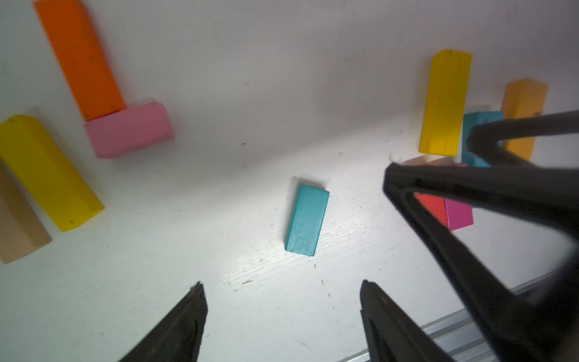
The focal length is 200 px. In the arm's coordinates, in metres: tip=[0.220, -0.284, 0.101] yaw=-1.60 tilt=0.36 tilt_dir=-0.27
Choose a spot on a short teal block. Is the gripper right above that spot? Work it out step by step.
Short teal block: pixel (308, 209)
Where the gripper would land: (278, 223)
Error right in the image ≈ 0.028 m
Error up in the image ≈ 0.014 m
Image right, in the arm's axes = (cos(yaw), sin(yaw)) = (cos(-1.60), sin(-1.60)) = (-0.029, -1.000)
Image up, in the arm's axes = (-sin(yaw), cos(yaw)) = (1.000, -0.029)
Move = error right · image right + error up · image up = 0.028 · (-0.029, -1.000) + 0.014 · (1.000, -0.029) = (0.013, -0.028) m
Goal = tip + move = (0.220, -0.284) + (0.013, -0.028) = (0.233, -0.312) m
Distance to move = √(0.013² + (-0.028)²) = 0.031 m
Lined up (within 0.02 m)? 0.031 ≥ 0.02, so no
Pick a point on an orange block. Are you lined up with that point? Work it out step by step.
Orange block: pixel (65, 19)
Where the gripper would land: (278, 223)
Error right in the image ≈ -0.156 m
Error up in the image ≈ 0.154 m
Image right, in the arm's axes = (cos(yaw), sin(yaw)) = (cos(-1.60), sin(-1.60)) = (-0.029, -1.000)
Image up, in the arm's axes = (-sin(yaw), cos(yaw)) = (1.000, -0.029)
Move = error right · image right + error up · image up = -0.156 · (-0.029, -1.000) + 0.154 · (1.000, -0.029) = (0.159, 0.152) m
Goal = tip + move = (0.220, -0.284) + (0.159, 0.152) = (0.379, -0.132) m
Distance to move = √(0.159² + 0.152²) = 0.220 m
Lined up (within 0.02 m)? 0.220 ≥ 0.02, so no
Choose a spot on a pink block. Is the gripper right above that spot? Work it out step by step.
Pink block: pixel (135, 127)
Where the gripper would land: (278, 223)
Error right in the image ≈ -0.109 m
Error up in the image ≈ 0.080 m
Image right, in the arm's axes = (cos(yaw), sin(yaw)) = (cos(-1.60), sin(-1.60)) = (-0.029, -1.000)
Image up, in the arm's axes = (-sin(yaw), cos(yaw)) = (1.000, -0.029)
Move = error right · image right + error up · image up = -0.109 · (-0.029, -1.000) + 0.080 · (1.000, -0.029) = (0.083, 0.107) m
Goal = tip + move = (0.220, -0.284) + (0.083, 0.107) = (0.303, -0.177) m
Distance to move = √(0.083² + 0.107²) = 0.135 m
Lined up (within 0.02 m)? 0.135 ≥ 0.02, so no
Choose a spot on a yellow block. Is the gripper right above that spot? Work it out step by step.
Yellow block: pixel (451, 62)
Where the gripper would land: (278, 223)
Error right in the image ≈ 0.154 m
Error up in the image ≈ 0.136 m
Image right, in the arm's axes = (cos(yaw), sin(yaw)) = (cos(-1.60), sin(-1.60)) = (-0.029, -1.000)
Image up, in the arm's axes = (-sin(yaw), cos(yaw)) = (1.000, -0.029)
Move = error right · image right + error up · image up = 0.154 · (-0.029, -1.000) + 0.136 · (1.000, -0.029) = (0.132, -0.158) m
Goal = tip + move = (0.220, -0.284) + (0.132, -0.158) = (0.352, -0.442) m
Distance to move = √(0.132² + (-0.158)²) = 0.206 m
Lined up (within 0.02 m)? 0.206 ≥ 0.02, so no
